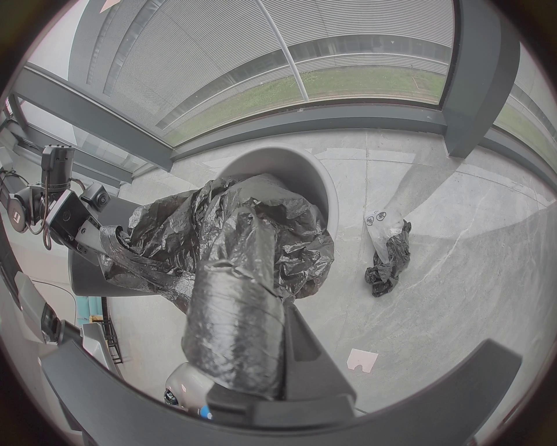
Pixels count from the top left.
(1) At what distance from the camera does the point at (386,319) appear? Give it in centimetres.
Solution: 26.8 cm
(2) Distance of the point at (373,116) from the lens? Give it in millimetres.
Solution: 324 mm
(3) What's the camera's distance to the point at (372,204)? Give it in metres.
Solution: 0.340 m
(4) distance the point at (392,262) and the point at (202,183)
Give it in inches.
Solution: 29.6 in
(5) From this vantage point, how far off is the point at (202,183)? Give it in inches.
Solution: 25.4 in
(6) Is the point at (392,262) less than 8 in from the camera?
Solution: No
